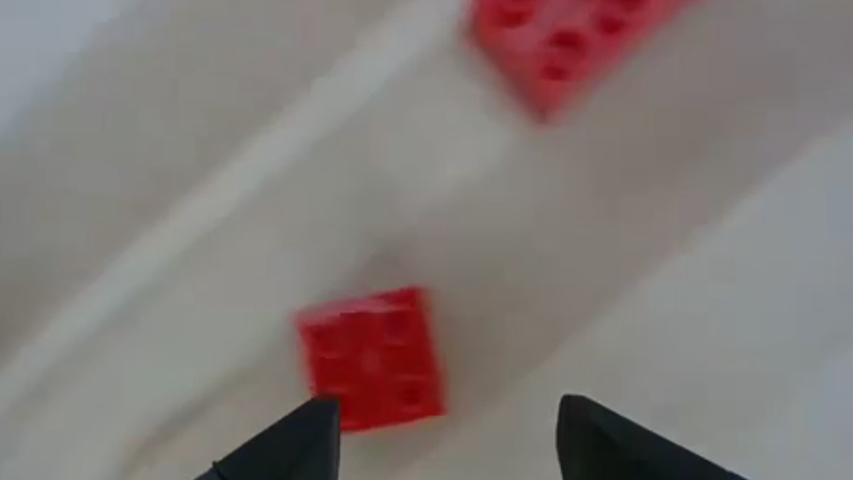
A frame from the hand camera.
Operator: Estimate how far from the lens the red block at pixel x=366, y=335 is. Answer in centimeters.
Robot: Approximately 14.1 centimeters.
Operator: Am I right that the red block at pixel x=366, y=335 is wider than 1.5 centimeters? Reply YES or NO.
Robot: YES
